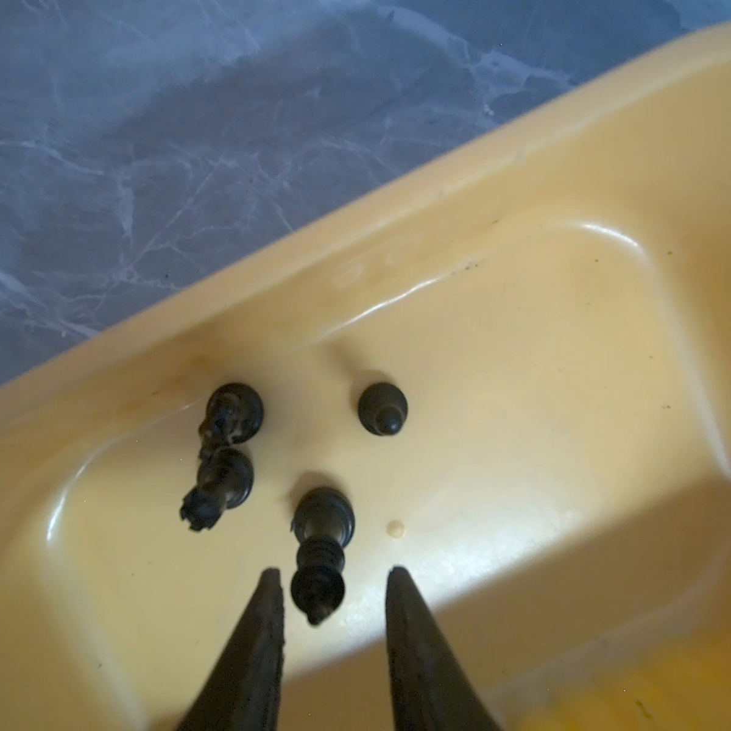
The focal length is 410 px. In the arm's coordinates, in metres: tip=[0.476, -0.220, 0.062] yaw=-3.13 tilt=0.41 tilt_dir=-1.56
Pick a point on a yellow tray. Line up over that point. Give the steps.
Yellow tray: pixel (637, 295)
Where the gripper would land: (334, 550)
Gap right in the image ≈ 0.096 m
Gap up in the image ≈ 0.067 m
Image right, in the arm's axes = (cos(yaw), sin(yaw)) = (cos(-3.13), sin(-3.13)) = (-1.000, -0.012)
Image up, in the arm's axes = (-sin(yaw), cos(yaw)) = (0.012, -1.000)
Move = gap right · image right + gap up · image up = 0.096 · (-1.000, -0.012) + 0.067 · (0.012, -1.000) = (-0.095, -0.068) m
Target = tip + move = (0.476, -0.220) + (-0.095, -0.068) = (0.381, -0.288) m
Length of the move = √((-0.095)² + (-0.068)²) = 0.117 m
Lined up to begin with (within 0.02 m)? 0.117 ≥ 0.02, so no
